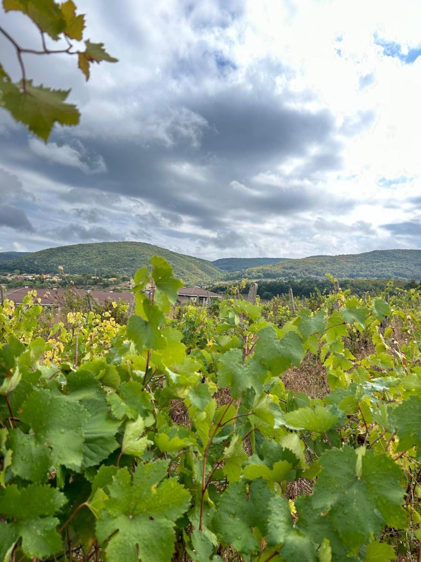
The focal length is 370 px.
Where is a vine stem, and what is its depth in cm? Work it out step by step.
Position in the image: (204, 464)
Endpoints: (199, 529), (232, 398)
Apparent size = sqrt((232 - 199)**2 + (529 - 398)**2) = 135 px
Actual size ~ 24.8 cm
Distance from the camera = focal length * actual size / apparent size = 370 * 24.8 / 135 = 68.0 cm
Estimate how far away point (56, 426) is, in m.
0.580
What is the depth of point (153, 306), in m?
0.621
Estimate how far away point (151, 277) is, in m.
0.632
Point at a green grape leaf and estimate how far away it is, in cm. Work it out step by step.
Position in the image: (359, 493)
Endpoints: (333, 449), (380, 529)
Apparent size = sqrt((380 - 333)**2 + (529 - 449)**2) = 93 px
Actual size ~ 14.6 cm
Distance from the camera = focal length * actual size / apparent size = 370 * 14.6 / 93 = 58.1 cm
